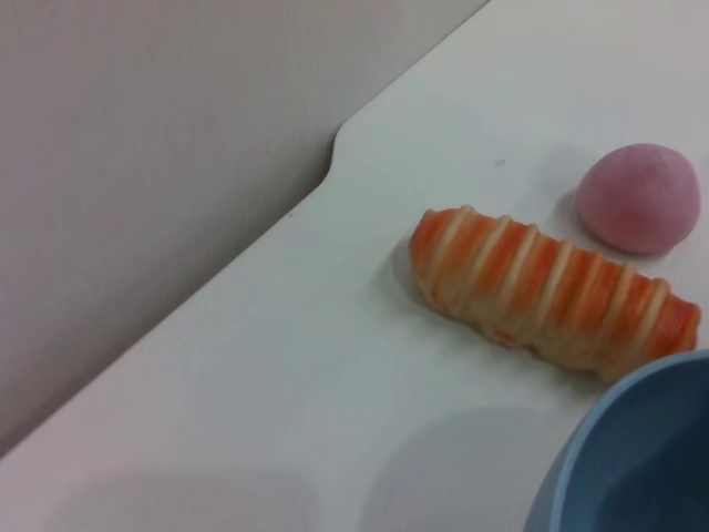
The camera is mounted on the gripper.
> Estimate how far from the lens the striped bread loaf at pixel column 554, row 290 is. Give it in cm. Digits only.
31.8
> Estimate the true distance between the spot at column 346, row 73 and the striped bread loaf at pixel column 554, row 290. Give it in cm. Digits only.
19.3
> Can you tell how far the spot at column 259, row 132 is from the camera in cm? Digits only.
37.5
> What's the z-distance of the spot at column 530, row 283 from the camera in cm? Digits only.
32.2
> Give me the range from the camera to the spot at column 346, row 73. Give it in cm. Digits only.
41.9
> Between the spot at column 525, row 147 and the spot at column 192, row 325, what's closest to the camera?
spot at column 192, row 325
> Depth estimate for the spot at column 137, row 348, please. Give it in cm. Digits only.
33.7
